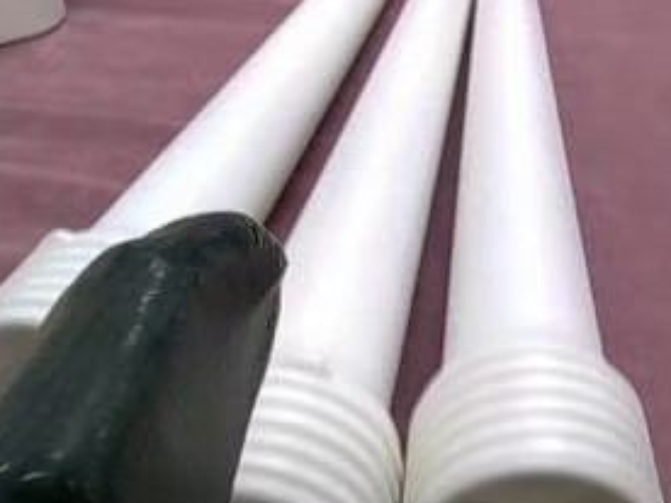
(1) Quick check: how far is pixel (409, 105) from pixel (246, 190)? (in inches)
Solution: About 2.6 in apart.
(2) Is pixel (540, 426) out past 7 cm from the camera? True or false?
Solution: true
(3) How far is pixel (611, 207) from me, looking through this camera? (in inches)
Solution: Its depth is about 12.4 in.
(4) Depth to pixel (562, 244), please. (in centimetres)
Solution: Roughly 22.8 cm from the viewpoint.
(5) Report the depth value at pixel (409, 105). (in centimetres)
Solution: Roughly 30.1 cm from the viewpoint.
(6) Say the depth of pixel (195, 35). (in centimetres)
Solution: Maybe 43.8 cm.
